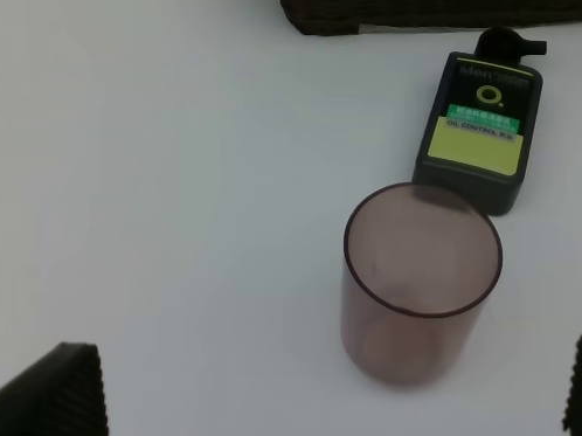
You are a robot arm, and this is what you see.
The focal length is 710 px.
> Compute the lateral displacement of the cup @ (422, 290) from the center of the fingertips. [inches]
2.2 right
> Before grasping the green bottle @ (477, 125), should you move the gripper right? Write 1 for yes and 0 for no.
1
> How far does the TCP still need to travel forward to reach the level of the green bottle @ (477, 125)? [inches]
12.3
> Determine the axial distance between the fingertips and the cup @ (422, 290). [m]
0.230
